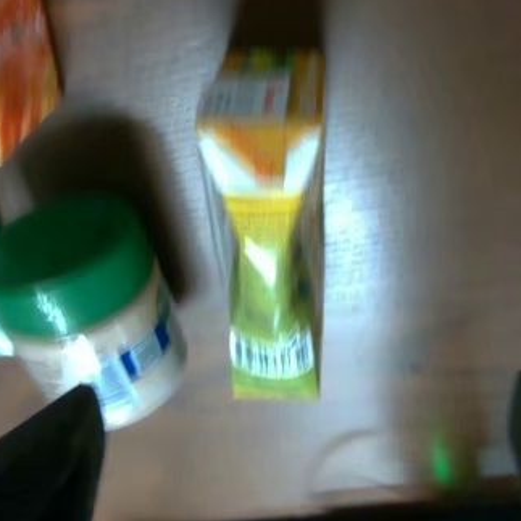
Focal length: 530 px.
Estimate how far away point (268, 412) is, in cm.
32.5
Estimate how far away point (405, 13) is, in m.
0.184
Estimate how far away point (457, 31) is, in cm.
18.6
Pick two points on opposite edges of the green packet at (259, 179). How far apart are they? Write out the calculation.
Physical size ≈ 13.4 cm
Edges: (257, 397), (261, 49)
Apparent size = √((261 - 257)² + (397 - 49)²) = 348 px
